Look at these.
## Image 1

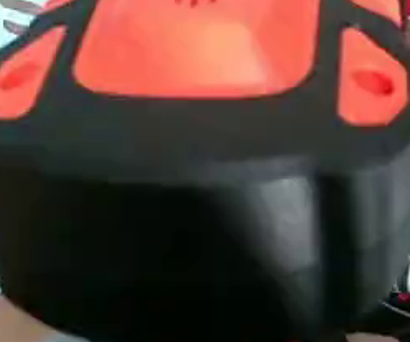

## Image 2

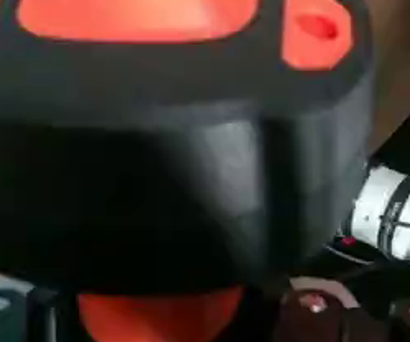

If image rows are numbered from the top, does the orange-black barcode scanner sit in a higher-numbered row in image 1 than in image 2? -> yes
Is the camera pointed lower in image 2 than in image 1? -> yes
